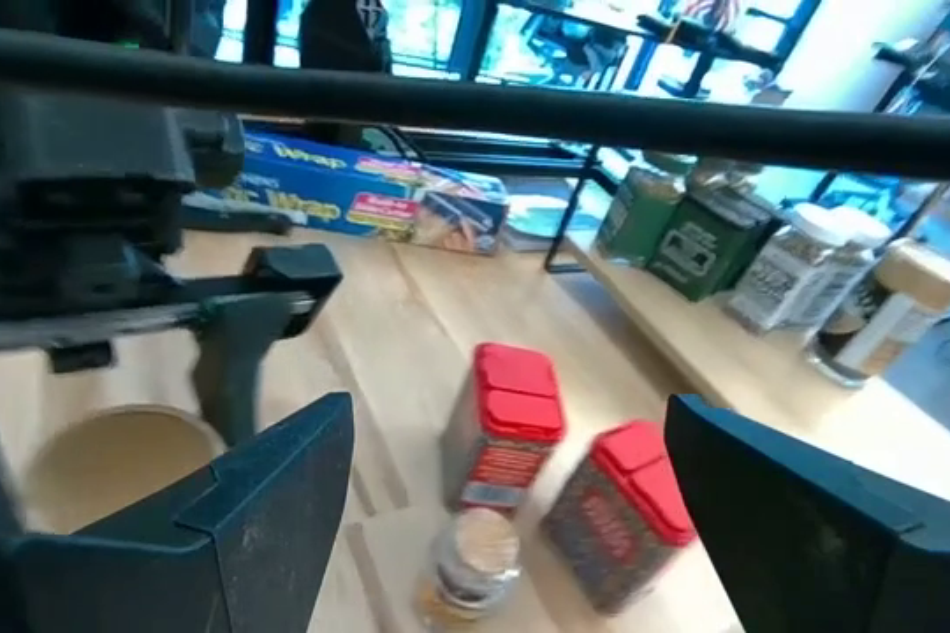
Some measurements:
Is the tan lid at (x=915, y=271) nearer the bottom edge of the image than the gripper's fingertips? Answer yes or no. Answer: No.
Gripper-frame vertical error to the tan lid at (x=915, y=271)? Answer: Down by 5.7 cm.
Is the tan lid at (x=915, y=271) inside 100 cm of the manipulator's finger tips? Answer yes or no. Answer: Yes.
